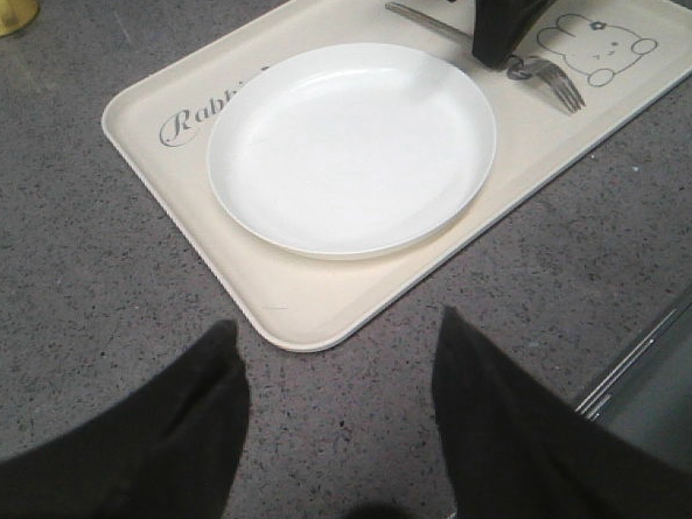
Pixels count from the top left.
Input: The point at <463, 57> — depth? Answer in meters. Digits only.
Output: 0.413
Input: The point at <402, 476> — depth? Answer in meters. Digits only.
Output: 0.264
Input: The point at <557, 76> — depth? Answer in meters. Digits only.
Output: 0.385
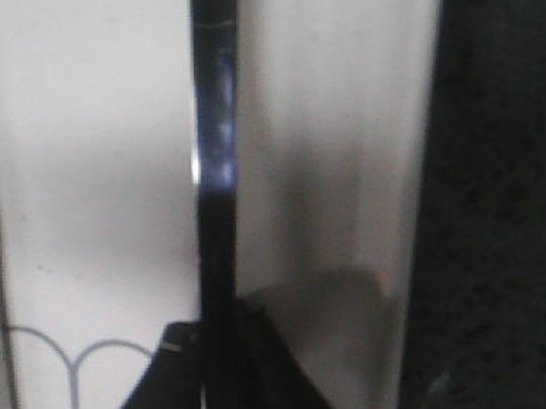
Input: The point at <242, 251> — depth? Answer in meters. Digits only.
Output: 0.124
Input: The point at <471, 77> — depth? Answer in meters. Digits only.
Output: 0.107
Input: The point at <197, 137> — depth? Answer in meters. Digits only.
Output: 0.114
